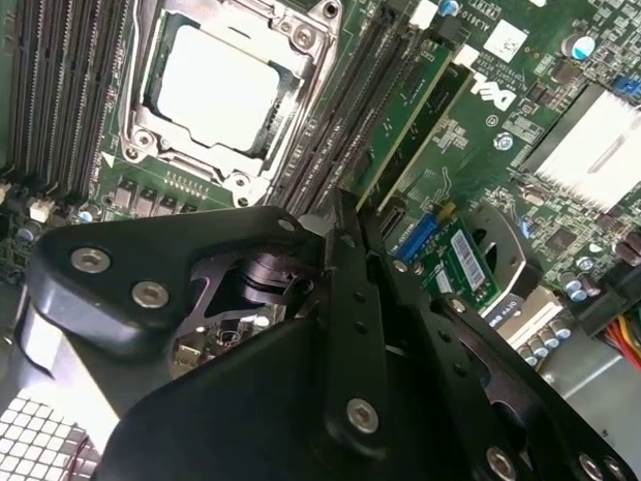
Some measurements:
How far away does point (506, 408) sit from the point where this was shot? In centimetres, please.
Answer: 10.2 centimetres
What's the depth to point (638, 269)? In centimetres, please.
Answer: 20.3 centimetres
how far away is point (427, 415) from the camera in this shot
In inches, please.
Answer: 3.1 inches
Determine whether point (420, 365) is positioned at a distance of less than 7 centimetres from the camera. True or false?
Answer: false
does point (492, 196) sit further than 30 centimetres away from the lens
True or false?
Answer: false
